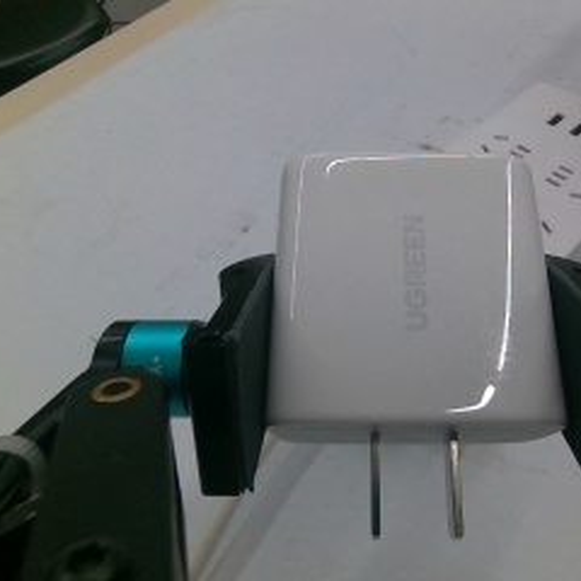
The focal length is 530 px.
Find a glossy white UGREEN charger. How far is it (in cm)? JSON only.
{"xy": [417, 354], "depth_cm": 8.8}
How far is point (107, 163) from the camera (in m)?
0.33
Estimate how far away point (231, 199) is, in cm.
30.5
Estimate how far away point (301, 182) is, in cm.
10.2
